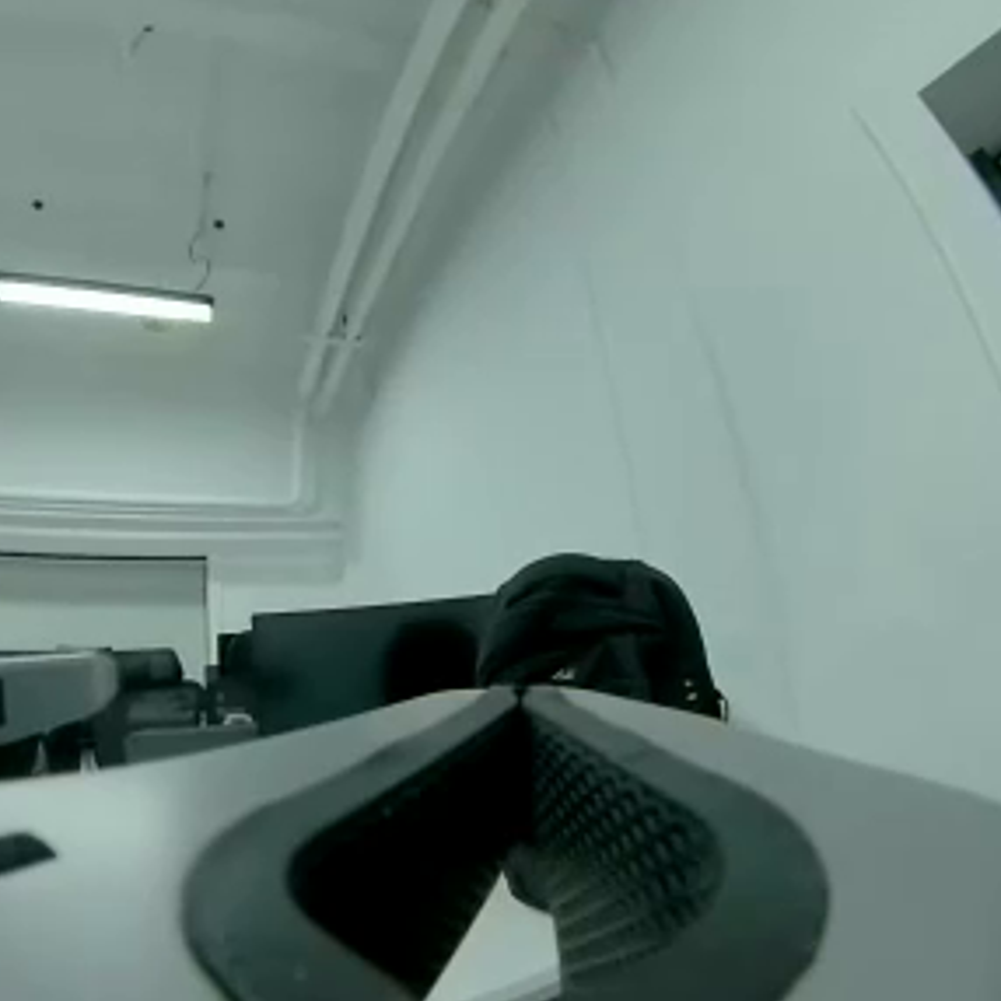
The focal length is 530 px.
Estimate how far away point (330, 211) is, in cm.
265.4
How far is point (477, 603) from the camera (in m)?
1.028
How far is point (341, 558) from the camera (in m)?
3.713
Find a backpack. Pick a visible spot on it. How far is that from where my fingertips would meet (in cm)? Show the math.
Where the fingertips would meet: pixel (499, 691), depth ≈ 10.7 cm
Backpack: pixel (600, 614), depth ≈ 63.8 cm
Ahead = object depth - fingertip depth = 63.8 - 10.7 = 53.1 cm
Right of the fingertips ≈ 9.1 cm
Down from the fingertips ≈ 16.1 cm
Distance = sqrt(ahead^2 + right^2 + down^2) = sqrt(53.1^2 + 9.1^2 + 16.1^2) = 56.2 cm
